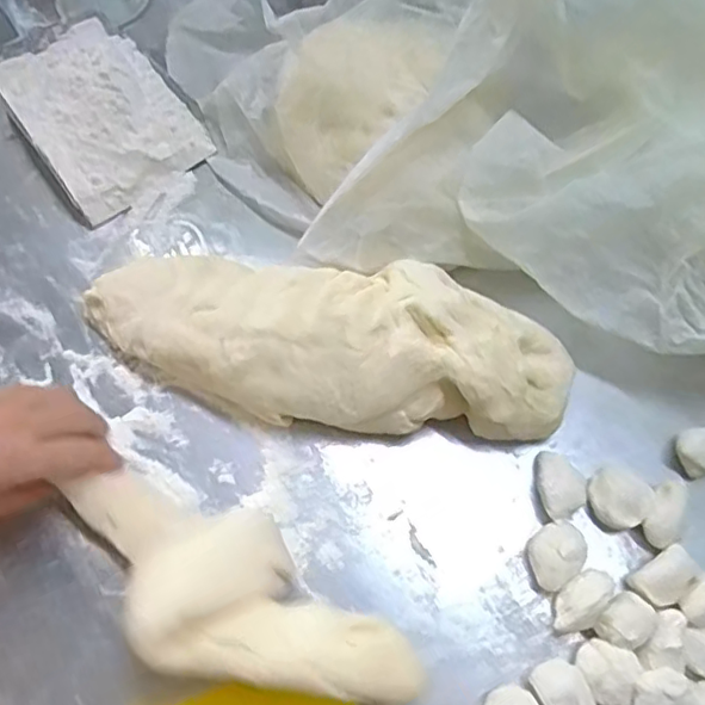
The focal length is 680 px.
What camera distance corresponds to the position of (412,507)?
0.48 m

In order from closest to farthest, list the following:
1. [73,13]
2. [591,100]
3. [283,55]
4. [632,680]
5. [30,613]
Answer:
[632,680] → [30,613] → [591,100] → [283,55] → [73,13]

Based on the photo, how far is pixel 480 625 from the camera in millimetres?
448

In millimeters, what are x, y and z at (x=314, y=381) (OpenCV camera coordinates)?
(-26, 20, 462)

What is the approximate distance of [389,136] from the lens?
492mm

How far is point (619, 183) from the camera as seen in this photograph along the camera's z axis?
0.47 metres

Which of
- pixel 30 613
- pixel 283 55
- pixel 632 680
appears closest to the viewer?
pixel 632 680

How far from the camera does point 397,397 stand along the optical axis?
465 mm

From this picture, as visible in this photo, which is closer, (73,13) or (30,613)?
(30,613)

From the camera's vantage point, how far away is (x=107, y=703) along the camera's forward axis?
42.9 cm

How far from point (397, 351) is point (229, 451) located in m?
0.14

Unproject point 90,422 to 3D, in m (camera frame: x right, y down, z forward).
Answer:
(-0.174, 0.047, 0.444)

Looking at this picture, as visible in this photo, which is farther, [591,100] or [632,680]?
[591,100]

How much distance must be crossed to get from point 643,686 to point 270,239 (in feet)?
1.36

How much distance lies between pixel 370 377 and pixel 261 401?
7.8 centimetres

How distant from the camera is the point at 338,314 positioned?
47.1 centimetres

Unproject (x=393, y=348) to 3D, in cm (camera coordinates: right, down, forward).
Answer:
(2.8, -0.2, 46.3)

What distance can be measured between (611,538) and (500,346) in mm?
153

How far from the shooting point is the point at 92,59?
57.9 cm

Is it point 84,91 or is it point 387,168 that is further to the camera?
point 84,91

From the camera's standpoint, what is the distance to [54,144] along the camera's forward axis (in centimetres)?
57.0

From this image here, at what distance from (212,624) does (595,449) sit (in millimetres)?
292

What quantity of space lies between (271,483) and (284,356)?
0.09 meters
